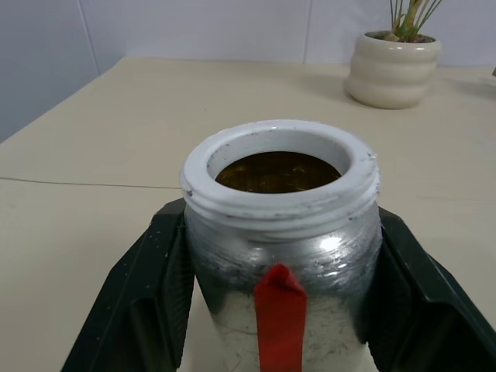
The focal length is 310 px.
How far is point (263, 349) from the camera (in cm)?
6.7
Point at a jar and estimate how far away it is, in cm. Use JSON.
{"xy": [319, 230], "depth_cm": 5.7}
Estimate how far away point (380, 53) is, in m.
0.37
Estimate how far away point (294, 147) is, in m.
0.08
